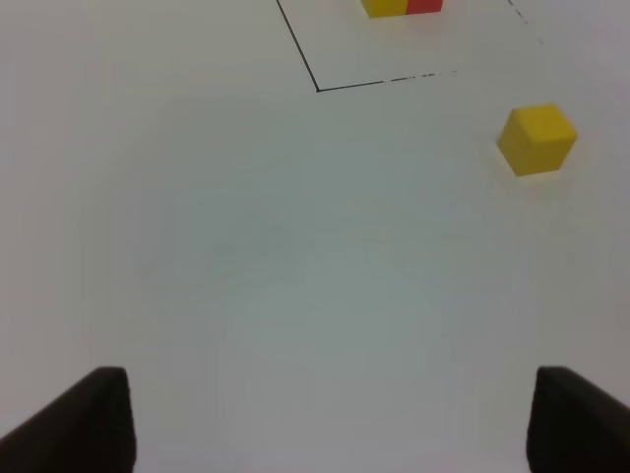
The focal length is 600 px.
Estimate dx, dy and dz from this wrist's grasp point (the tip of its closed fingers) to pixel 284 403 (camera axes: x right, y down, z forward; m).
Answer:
(-0.023, 0.060, 0.209)

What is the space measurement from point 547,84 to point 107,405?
1.605 ft

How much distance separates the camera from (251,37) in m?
0.517

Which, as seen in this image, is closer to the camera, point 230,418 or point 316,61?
point 230,418

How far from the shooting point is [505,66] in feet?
1.693

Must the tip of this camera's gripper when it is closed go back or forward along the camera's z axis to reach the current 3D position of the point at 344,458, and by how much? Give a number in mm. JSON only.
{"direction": "forward", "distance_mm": 193}

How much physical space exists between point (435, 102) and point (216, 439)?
31.0cm

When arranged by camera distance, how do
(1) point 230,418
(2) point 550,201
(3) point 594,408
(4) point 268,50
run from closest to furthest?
(3) point 594,408 < (1) point 230,418 < (2) point 550,201 < (4) point 268,50

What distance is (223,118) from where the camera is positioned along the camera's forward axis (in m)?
0.459

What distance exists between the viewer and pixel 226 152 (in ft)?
1.441

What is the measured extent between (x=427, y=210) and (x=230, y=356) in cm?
17.1

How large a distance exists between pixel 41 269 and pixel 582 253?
1.151 feet

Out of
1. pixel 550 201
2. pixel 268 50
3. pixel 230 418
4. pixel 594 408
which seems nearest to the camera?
pixel 594 408

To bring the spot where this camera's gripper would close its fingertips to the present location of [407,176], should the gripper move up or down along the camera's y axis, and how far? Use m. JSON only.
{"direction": "up", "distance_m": 0.077}

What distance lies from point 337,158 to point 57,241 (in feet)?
0.654

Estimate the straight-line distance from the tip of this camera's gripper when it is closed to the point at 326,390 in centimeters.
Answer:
22.1

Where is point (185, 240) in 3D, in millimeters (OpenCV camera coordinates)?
(-88, 0, 392)

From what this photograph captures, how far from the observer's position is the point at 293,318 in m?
0.363

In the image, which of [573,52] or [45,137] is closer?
[45,137]

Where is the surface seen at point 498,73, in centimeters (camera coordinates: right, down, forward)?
(15.1, -14.1, 51.0)

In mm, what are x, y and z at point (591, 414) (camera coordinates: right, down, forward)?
(43, 28, 96)

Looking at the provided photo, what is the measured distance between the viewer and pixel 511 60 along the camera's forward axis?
1.709 feet

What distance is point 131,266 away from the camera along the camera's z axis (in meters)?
0.378

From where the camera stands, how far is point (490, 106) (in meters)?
0.486

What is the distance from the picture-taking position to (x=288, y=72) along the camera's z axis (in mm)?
495

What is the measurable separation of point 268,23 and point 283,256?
247 mm
